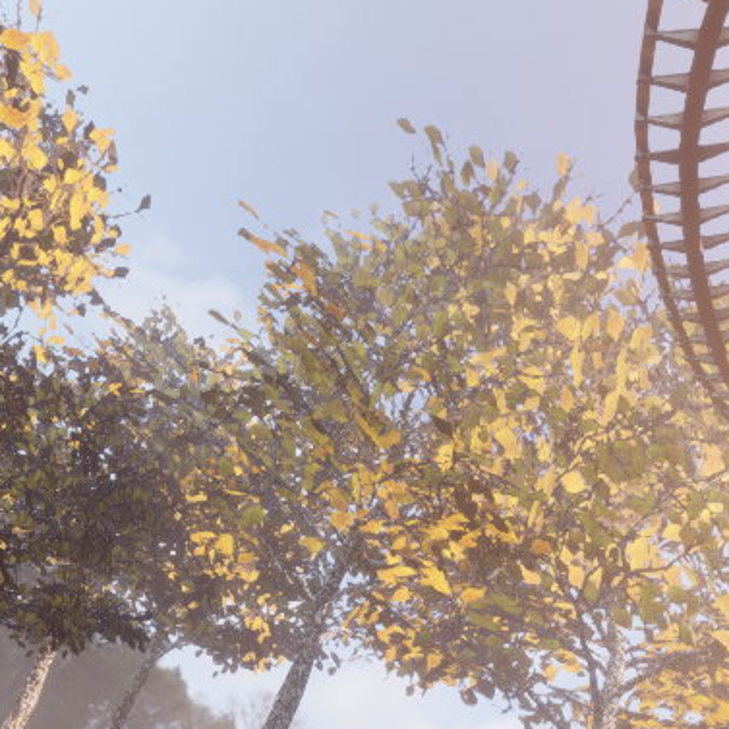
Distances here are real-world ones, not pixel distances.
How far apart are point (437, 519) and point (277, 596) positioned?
16.9 metres

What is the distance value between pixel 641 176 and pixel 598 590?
14.7m

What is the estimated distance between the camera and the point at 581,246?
1026 inches

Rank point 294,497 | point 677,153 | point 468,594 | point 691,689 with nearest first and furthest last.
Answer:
point 677,153 → point 468,594 → point 294,497 → point 691,689

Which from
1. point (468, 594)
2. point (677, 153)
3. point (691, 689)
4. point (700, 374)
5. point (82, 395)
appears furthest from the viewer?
point (691, 689)

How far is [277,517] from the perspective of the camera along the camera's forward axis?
1662 inches

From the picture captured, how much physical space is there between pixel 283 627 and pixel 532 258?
27254mm

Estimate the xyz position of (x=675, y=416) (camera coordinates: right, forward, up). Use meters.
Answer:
(13.29, 29.22, -2.56)

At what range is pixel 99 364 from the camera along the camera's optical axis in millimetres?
43341

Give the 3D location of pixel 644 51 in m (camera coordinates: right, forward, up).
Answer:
(5.66, 15.11, 6.36)

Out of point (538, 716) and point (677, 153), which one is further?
point (538, 716)

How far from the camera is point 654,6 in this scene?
14.3 metres

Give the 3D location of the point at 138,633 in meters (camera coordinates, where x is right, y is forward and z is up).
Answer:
(-9.50, 23.57, -11.26)

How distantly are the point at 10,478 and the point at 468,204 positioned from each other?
84.2 feet

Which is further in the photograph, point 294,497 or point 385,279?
point 385,279

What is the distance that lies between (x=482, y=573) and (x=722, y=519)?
26.3 feet

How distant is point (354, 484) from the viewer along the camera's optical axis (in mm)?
25692

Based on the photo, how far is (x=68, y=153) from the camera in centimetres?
3312

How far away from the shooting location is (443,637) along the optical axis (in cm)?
3327

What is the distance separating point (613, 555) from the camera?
2494 cm

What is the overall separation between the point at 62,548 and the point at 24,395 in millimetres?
8794

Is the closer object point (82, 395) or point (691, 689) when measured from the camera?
point (82, 395)

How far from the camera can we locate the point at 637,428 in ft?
93.5
